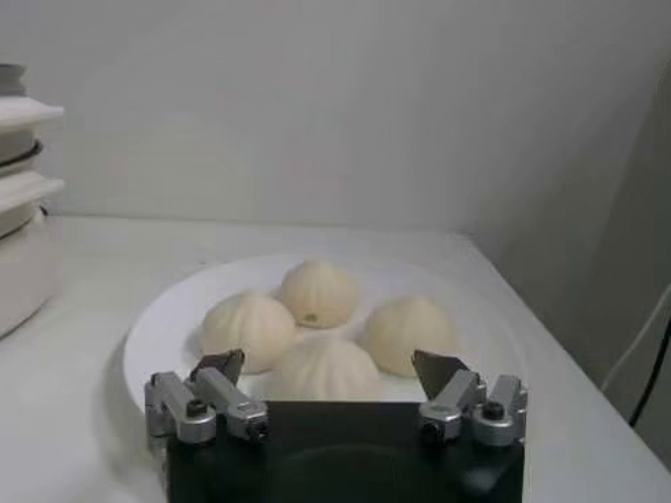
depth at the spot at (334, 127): 0.648m
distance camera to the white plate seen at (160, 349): 0.354m
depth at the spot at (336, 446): 0.142m
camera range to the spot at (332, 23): 0.594m
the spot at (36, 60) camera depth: 0.592m
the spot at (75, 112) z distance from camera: 0.621m
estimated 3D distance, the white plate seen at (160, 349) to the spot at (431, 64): 0.508m
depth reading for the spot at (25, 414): 0.300m
